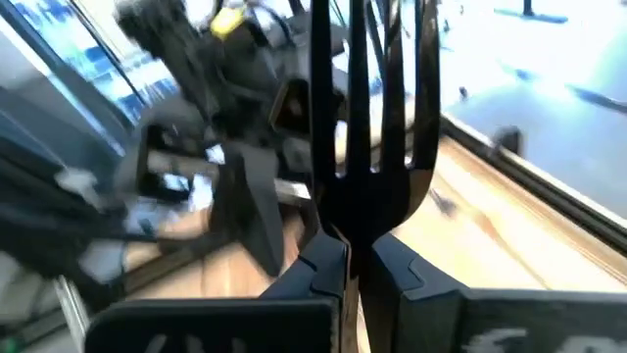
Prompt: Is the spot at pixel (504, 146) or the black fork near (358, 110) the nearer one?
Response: The black fork near (358, 110)

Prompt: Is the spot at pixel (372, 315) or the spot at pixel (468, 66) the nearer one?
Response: The spot at pixel (372, 315)

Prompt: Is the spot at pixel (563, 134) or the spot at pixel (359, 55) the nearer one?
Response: The spot at pixel (359, 55)

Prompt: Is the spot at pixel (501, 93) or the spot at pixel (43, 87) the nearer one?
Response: The spot at pixel (43, 87)

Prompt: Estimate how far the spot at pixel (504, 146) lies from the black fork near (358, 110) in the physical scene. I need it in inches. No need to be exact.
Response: About 21 in

